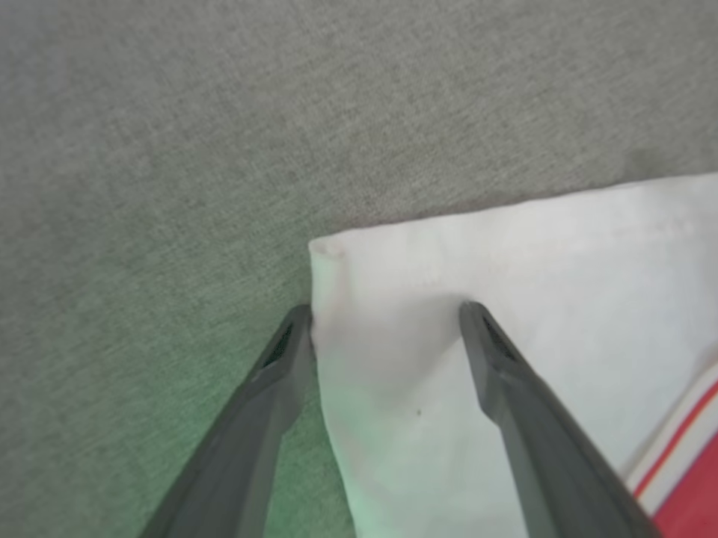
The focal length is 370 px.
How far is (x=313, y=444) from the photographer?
0.419ft

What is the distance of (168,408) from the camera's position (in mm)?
125

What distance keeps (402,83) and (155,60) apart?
8.1cm

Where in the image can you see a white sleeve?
(550, 299)

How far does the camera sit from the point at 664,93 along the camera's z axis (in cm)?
13.6

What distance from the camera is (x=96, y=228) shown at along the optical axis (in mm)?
122

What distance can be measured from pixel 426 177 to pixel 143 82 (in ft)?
0.32

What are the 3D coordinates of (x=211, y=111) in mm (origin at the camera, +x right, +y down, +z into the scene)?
(-49, -52, 124)

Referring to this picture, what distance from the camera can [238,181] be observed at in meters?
0.13

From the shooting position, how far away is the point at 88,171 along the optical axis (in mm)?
121

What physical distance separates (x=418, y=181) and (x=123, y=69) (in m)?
0.10

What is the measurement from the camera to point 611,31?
13.3cm

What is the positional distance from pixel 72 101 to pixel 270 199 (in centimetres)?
6.7

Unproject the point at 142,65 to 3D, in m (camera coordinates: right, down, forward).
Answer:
(-0.070, -0.066, 0.120)

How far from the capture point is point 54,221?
0.12m
